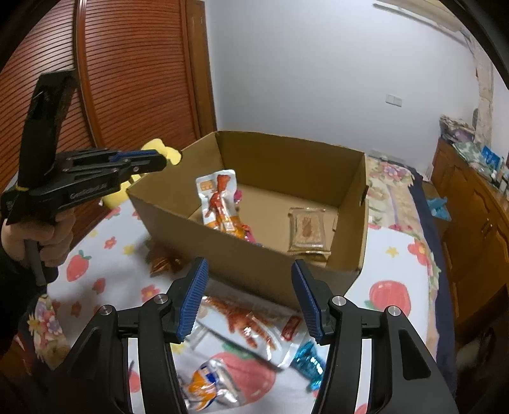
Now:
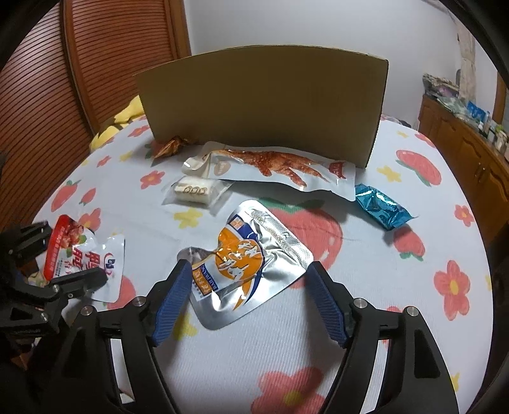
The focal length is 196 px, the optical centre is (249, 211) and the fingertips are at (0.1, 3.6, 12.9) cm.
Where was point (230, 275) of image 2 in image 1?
[195, 397]
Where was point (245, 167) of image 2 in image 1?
[218, 316]
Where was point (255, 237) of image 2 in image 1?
[214, 381]
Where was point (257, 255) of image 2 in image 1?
[212, 393]
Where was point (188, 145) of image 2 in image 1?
[180, 265]
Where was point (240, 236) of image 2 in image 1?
[205, 379]
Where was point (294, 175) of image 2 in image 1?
[250, 337]
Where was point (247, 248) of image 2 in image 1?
[207, 389]
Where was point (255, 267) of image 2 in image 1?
[210, 397]
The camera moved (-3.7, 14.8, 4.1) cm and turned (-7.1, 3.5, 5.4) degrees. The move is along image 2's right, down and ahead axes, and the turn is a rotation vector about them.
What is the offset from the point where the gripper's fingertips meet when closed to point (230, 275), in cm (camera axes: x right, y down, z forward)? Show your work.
Same point in image 1: (195, 397)
Lens distortion: too large to triangulate
Depth by eye ≈ 12.0 cm
Right of the camera ≈ -1.2 cm
Down from the camera ≈ 4.1 cm
Offset = (right, down, depth) − fingertips = (-1.2, 4.1, 12.0) − (0.1, 3.6, 12.9) = (-1.3, 0.5, -0.9) cm
Would closing now pinch that exact spot? yes
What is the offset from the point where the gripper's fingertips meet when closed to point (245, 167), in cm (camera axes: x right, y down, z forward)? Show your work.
Same point in image 1: (218, 316)
Lens distortion: too large to triangulate
Depth by eye ≈ 18.3 cm
Right of the camera = (x − centre x) × depth / focal length = (245 − 249) × 18.3 / 196 = -0.4 cm
Down from the camera = (y − centre y) × depth / focal length = (167 − 211) × 18.3 / 196 = -4.1 cm
Offset = (right, down, depth) − fingertips = (-0.4, -4.1, 18.3) − (0.1, 3.6, 12.9) = (-0.5, -7.7, 5.4) cm
Would closing now pinch that exact spot? no
